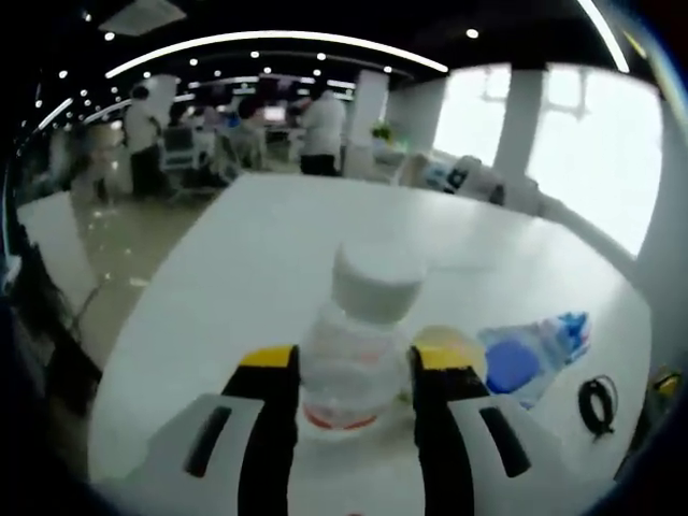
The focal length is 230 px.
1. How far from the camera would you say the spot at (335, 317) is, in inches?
2.9in
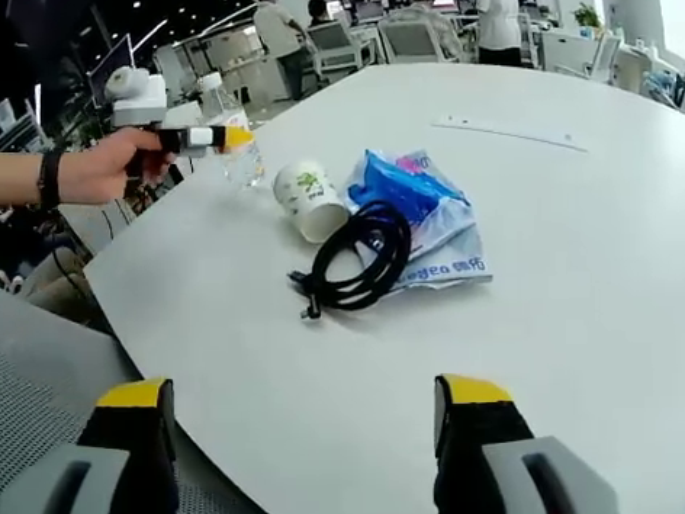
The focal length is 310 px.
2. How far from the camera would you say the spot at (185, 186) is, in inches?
22.1in
